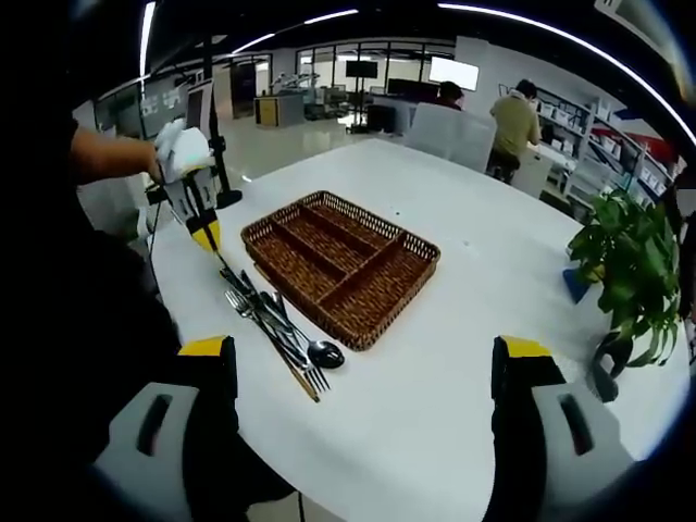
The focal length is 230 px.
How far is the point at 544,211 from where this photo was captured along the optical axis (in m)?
0.733

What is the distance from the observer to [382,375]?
298 millimetres

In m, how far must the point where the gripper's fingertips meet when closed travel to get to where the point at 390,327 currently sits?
0.253

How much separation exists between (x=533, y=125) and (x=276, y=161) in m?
3.269

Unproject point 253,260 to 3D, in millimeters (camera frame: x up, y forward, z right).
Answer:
(-38, 462, -229)

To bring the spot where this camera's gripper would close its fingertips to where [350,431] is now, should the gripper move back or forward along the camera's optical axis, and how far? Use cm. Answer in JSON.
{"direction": "forward", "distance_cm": 10.3}

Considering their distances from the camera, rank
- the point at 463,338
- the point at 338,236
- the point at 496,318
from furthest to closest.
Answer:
1. the point at 338,236
2. the point at 496,318
3. the point at 463,338

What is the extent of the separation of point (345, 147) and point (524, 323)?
1034mm

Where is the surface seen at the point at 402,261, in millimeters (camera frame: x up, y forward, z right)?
(-39, 475, 90)

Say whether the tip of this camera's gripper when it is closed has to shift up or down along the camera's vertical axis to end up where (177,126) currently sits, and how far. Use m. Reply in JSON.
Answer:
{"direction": "up", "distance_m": 0.200}

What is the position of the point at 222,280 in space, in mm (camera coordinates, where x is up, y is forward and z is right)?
(-78, 415, -285)

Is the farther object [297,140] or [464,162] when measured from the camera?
[297,140]

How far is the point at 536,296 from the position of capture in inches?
16.03

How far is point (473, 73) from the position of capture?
2.120 metres

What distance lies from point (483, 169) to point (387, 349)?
3.227 ft

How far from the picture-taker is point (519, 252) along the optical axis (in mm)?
522

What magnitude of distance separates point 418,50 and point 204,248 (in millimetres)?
6553

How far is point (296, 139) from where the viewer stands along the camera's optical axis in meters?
3.995

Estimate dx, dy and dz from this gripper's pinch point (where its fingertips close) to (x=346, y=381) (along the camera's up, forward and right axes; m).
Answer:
(-0.145, 0.162, -0.030)

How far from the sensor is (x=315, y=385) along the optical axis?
0.920 feet

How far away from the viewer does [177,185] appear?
0.803 feet

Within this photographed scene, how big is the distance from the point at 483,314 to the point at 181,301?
60.4 centimetres

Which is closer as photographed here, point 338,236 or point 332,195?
point 338,236

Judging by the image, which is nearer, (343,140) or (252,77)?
(343,140)

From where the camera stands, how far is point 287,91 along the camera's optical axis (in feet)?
15.413

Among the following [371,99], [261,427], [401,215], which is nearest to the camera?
[261,427]

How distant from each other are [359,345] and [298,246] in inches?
9.73
